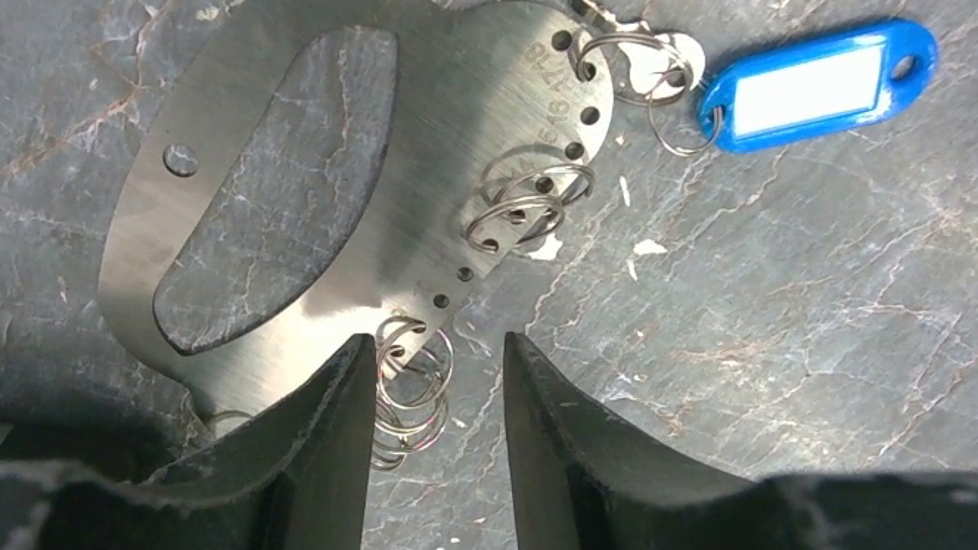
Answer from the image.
The length of the blue-tagged key is what?
=> ~4.9 cm.
